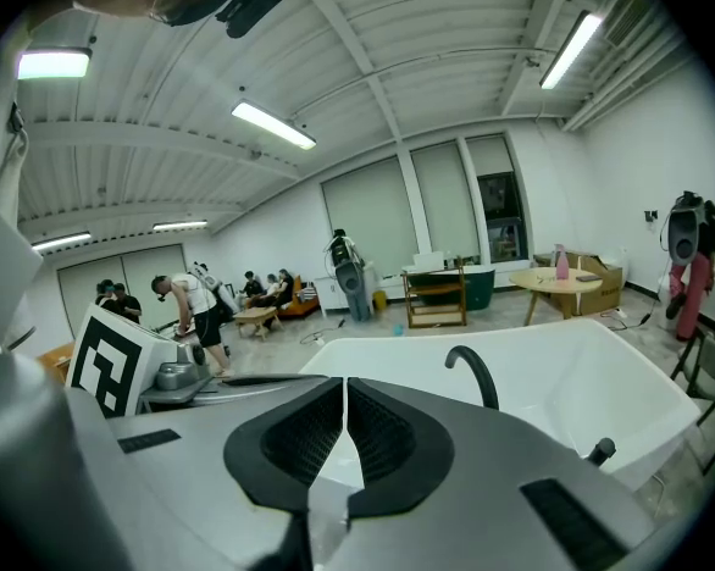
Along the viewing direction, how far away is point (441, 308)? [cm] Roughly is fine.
221 centimeters
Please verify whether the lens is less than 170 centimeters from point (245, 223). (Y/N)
N
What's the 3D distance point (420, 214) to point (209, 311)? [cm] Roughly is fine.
325 centimeters
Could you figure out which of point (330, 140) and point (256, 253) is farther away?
point (256, 253)
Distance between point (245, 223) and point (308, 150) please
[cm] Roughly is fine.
251 centimeters
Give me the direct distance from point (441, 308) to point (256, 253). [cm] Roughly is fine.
404 centimeters
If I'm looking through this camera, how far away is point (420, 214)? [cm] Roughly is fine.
282 centimeters
